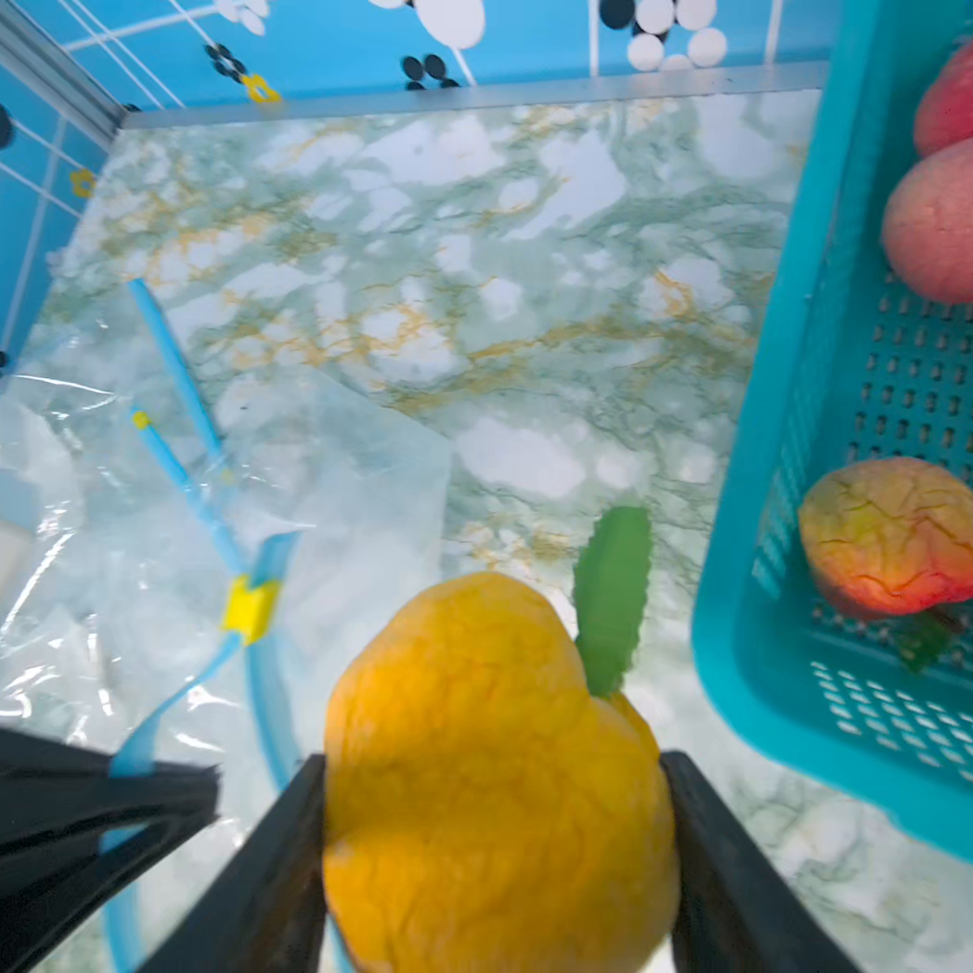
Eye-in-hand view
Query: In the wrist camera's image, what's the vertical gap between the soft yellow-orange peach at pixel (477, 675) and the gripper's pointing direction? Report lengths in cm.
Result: 2.7 centimetres up
